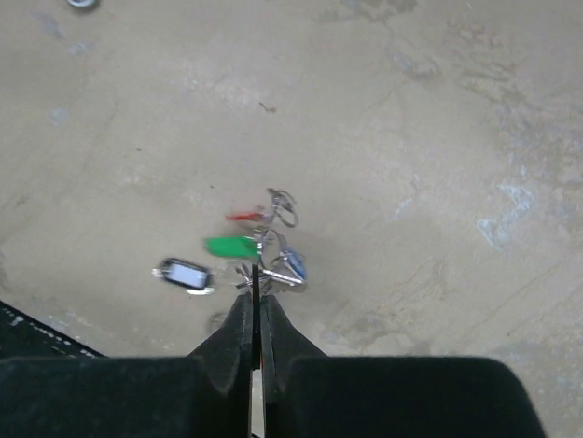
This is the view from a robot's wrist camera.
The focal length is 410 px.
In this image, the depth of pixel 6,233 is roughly 36.2cm.
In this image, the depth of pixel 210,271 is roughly 35.8cm.
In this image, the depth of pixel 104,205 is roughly 36.5cm.
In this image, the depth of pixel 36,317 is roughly 35.4cm.
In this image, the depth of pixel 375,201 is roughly 36.5cm.
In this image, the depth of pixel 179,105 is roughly 37.6cm.
